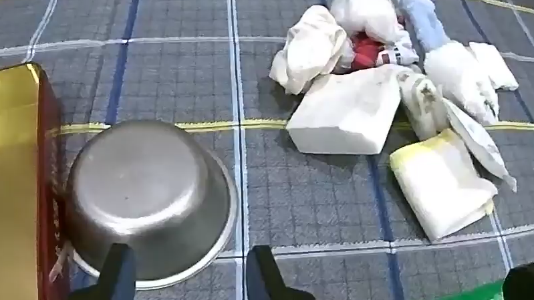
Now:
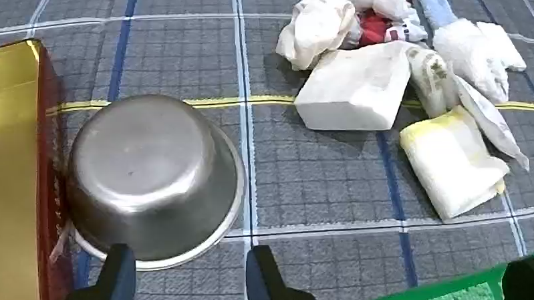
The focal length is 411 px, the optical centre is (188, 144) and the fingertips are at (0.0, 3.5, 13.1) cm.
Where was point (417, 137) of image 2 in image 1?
[406, 160]
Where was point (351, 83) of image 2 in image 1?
[341, 108]
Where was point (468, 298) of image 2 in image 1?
out of view
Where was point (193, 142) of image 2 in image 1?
[187, 166]
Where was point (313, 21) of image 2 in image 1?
[305, 47]
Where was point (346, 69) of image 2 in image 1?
[337, 94]
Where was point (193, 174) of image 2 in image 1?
[187, 197]
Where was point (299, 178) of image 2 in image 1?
[289, 202]
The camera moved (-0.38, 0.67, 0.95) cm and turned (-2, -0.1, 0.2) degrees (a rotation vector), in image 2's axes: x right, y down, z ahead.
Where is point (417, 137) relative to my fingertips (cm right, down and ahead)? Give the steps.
In image 1: (406, 160)
Lens distortion: too large to triangulate
Depth: about 26.0 cm
Right of the camera: about 16.3 cm
Down from the camera: about -0.5 cm
From the fingertips = (right, down, depth) - fingertips = (16.3, -0.5, 26.0) - (0.0, 3.5, 13.1) = (16.3, -4.0, 12.9) cm
Between the fingers? no
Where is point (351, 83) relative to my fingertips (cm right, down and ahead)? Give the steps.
In image 1: (341, 108)
Lens distortion: too large to triangulate
Depth: about 26.5 cm
Right of the camera: about 11.3 cm
Down from the camera: about -4.2 cm
From the fingertips = (right, down, depth) - fingertips = (11.3, -4.2, 26.5) - (0.0, 3.5, 13.1) = (11.3, -7.7, 13.4) cm
Between the fingers? no
